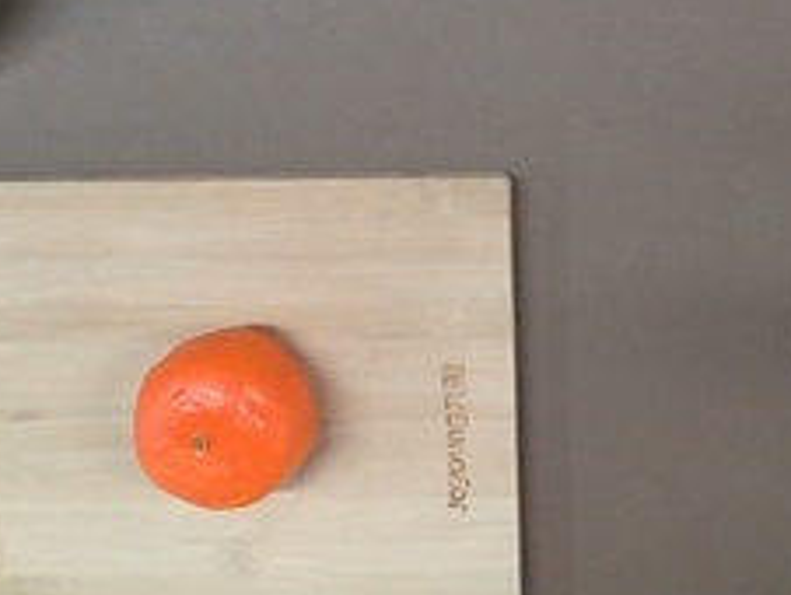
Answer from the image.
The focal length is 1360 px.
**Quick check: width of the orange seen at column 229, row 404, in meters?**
Probably around 0.08 meters.

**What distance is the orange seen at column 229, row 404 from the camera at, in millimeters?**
551 millimeters from the camera.

